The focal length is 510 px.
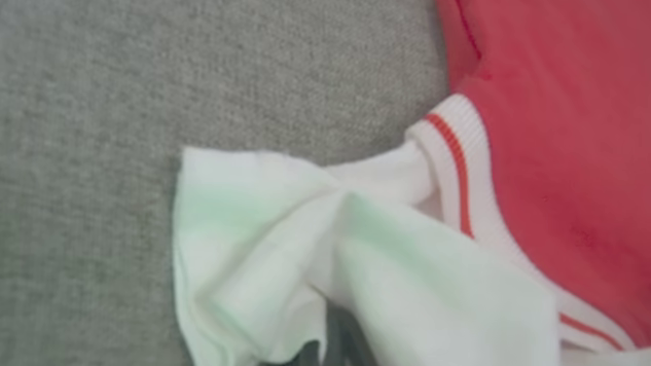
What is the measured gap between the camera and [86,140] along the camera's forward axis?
0.268 feet

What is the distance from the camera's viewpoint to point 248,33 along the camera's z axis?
107 millimetres

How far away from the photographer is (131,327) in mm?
73

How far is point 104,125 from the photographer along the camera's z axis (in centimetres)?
8.4

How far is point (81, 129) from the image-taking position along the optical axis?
0.269 feet

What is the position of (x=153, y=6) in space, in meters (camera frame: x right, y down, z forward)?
(-0.032, -0.033, 0.099)

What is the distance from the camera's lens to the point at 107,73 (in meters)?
0.09

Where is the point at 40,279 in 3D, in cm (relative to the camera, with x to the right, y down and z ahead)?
(-4.1, 1.4, 7.0)

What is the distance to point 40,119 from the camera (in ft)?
0.26

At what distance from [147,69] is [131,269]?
3.7 cm

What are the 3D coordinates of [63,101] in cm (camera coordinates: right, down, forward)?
(-4.2, -1.3, 8.3)

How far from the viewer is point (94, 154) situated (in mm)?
81

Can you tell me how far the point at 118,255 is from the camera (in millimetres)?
76
